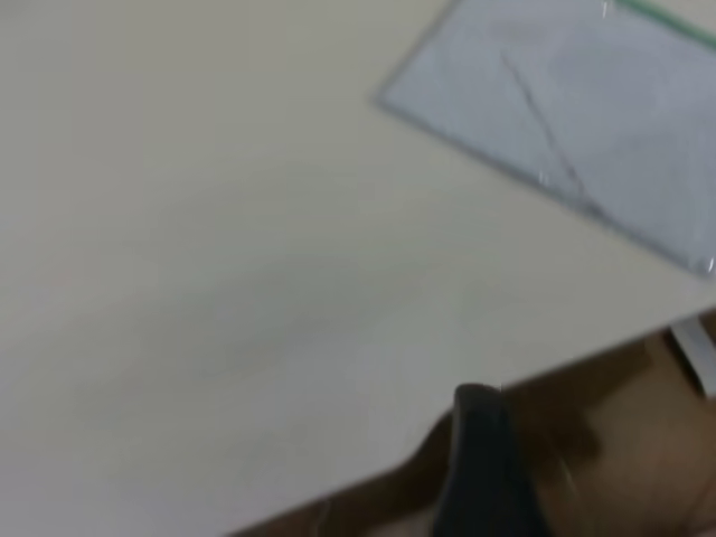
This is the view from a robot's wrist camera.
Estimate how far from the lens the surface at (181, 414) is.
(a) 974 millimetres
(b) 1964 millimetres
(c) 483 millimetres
c
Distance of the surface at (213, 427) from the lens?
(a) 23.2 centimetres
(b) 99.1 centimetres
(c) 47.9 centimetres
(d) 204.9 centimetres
c
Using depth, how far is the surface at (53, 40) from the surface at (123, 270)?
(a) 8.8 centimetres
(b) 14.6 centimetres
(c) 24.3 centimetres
c
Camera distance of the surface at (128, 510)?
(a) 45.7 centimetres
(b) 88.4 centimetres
a
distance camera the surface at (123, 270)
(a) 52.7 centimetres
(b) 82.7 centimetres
a
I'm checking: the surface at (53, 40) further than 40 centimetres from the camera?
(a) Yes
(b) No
a
